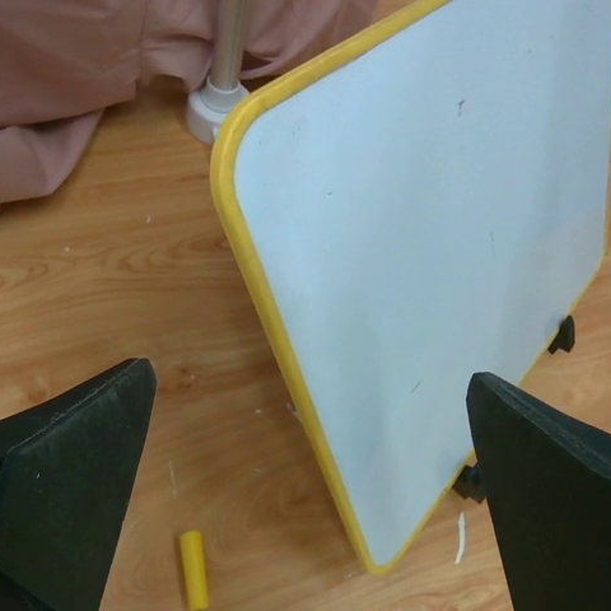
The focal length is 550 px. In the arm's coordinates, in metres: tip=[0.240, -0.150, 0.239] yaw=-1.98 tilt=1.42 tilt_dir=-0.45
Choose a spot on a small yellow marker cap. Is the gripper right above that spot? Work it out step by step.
Small yellow marker cap: pixel (191, 541)
Where the gripper would land: (231, 523)
Error right in the picture ~ -0.022 m
Error up in the picture ~ -0.014 m
Picture right, in the arm's axes = (cos(yaw), sin(yaw)) = (cos(-1.98), sin(-1.98)) = (-0.398, -0.917)
Picture up, in the arm's axes = (-sin(yaw), cos(yaw)) = (0.917, -0.398)
Move = error right * picture right + error up * picture up = -0.022 * (-0.398, -0.917) + (-0.014) * (0.917, -0.398) = (-0.004, 0.026) m
New position = tip + move = (0.240, -0.150) + (-0.004, 0.026) = (0.236, -0.124) m
Length of the move = sqrt((-0.004)**2 + 0.026**2) = 0.026 m
Lined up (within 0.02 m)? 0.026 >= 0.02, so no
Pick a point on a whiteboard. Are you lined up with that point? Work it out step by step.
Whiteboard: pixel (411, 159)
Where the gripper would land: (231, 523)
Error right in the picture ~ 0.045 m
Error up in the picture ~ 0.111 m
Picture right, in the arm's axes = (cos(yaw), sin(yaw)) = (cos(-1.98), sin(-1.98)) = (-0.398, -0.917)
Picture up, in the arm's axes = (-sin(yaw), cos(yaw)) = (0.917, -0.398)
Move = error right * picture right + error up * picture up = 0.045 * (-0.398, -0.917) + 0.111 * (0.917, -0.398) = (0.084, -0.085) m
New position = tip + move = (0.240, -0.150) + (0.084, -0.085) = (0.324, -0.235) m
Length of the move = sqrt(0.084**2 + (-0.085)**2) = 0.120 m
Lined up (within 0.02 m)? 0.120 >= 0.02, so no
